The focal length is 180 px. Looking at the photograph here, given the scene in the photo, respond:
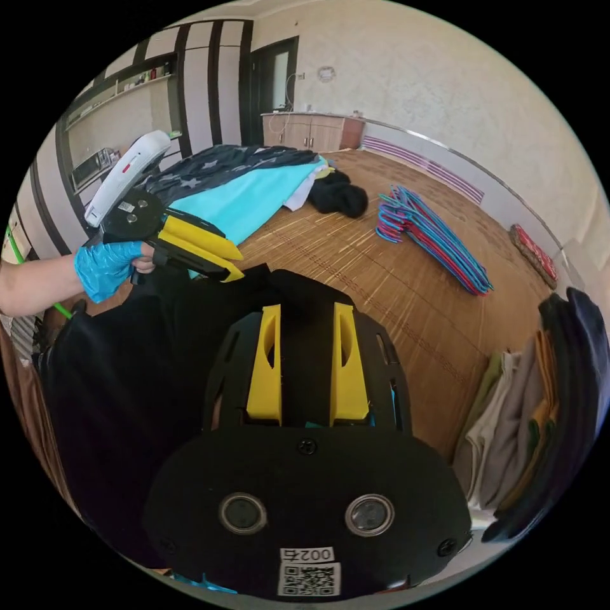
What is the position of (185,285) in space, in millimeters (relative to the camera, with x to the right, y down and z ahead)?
(-233, -44, 288)

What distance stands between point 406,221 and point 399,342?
39.8cm

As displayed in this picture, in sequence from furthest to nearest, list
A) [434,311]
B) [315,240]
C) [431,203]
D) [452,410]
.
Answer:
1. [431,203]
2. [315,240]
3. [434,311]
4. [452,410]

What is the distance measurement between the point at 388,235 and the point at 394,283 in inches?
7.02

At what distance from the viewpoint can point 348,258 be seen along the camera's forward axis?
408mm

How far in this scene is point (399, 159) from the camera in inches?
55.21

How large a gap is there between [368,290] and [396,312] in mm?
74

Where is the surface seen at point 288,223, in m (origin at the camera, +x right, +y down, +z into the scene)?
(-0.057, -0.241, 0.467)

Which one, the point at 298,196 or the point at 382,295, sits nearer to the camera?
the point at 382,295

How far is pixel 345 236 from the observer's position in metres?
0.457

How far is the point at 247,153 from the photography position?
0.633 meters

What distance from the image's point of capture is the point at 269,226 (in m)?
0.451

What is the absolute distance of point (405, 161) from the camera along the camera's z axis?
1382mm

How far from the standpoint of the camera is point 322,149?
1546mm

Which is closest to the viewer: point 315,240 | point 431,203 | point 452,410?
point 452,410

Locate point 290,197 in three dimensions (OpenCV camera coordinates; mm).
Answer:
(-57, -343, 485)

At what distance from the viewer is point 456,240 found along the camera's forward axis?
1.328 ft

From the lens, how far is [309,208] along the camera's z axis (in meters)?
0.527

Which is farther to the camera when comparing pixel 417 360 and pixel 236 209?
pixel 236 209

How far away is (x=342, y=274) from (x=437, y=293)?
0.258 m

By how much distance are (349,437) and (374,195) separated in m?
0.894

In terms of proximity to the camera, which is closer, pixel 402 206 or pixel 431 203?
pixel 402 206

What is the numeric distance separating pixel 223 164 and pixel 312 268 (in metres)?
0.705
